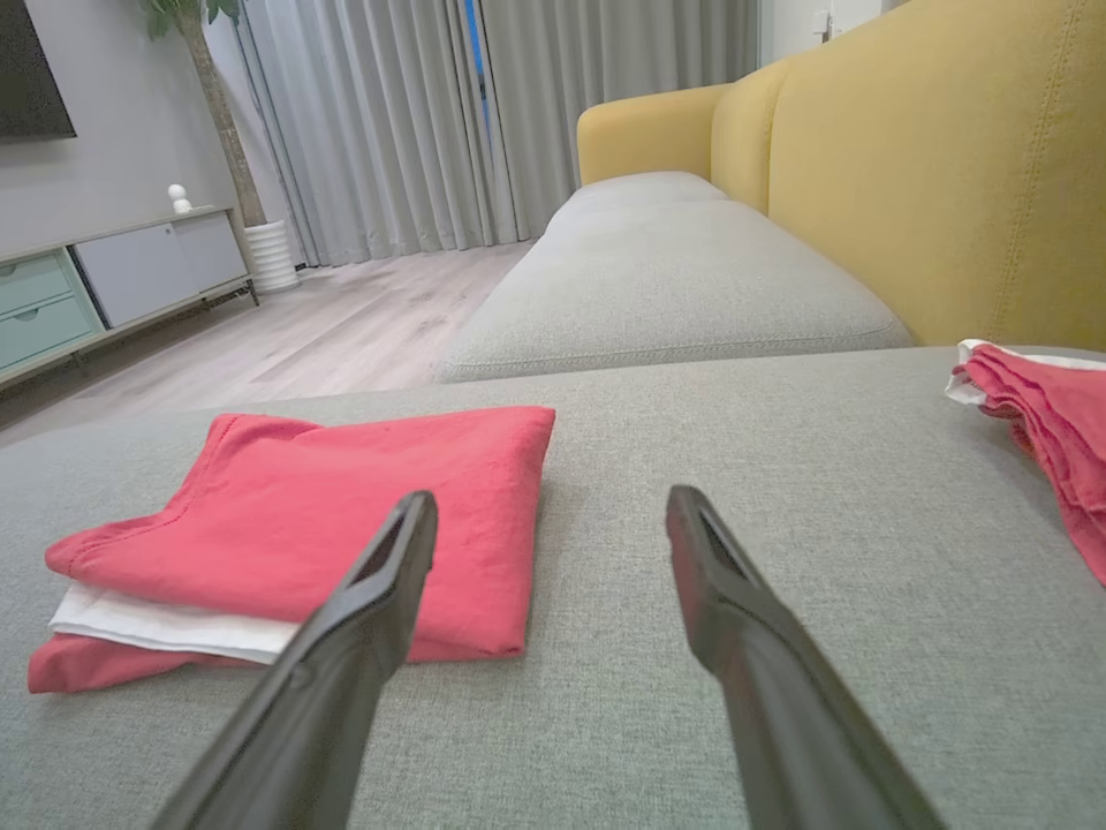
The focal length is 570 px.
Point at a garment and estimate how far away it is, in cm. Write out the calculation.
Location: (346, 506)
Opposite edges: (50, 546), (534, 532)
Size in the image = sqrt((534 - 50)^2 + (546 - 532)^2) = 484 px
Actual size ≈ 21.7 cm
Depth = focal length * actual size / size in the image = 570 * 21.7 / 484 = 25.6 cm
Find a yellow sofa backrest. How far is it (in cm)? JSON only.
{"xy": [1014, 173], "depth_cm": 47.8}
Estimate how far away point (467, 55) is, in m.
3.193
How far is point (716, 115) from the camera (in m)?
2.252
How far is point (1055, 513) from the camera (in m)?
0.239
